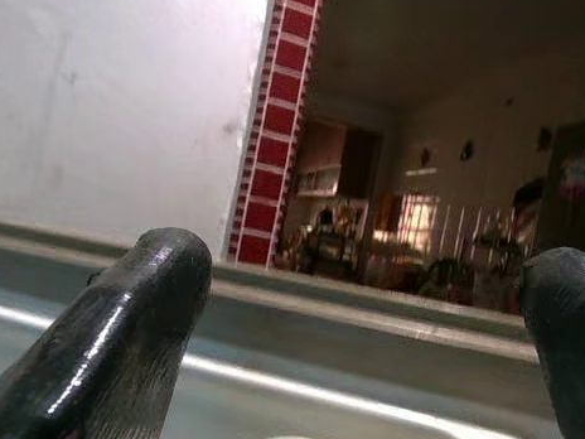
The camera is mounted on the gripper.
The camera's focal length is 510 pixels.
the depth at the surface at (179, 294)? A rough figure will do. 9 cm.
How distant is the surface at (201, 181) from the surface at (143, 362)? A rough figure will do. 79 cm.
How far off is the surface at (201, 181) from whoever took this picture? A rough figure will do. 84 cm.
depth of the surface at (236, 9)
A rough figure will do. 85 cm.
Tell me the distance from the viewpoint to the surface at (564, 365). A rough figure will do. 8 cm.
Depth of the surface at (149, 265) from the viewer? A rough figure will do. 8 cm.
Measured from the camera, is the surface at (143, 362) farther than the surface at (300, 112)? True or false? False.
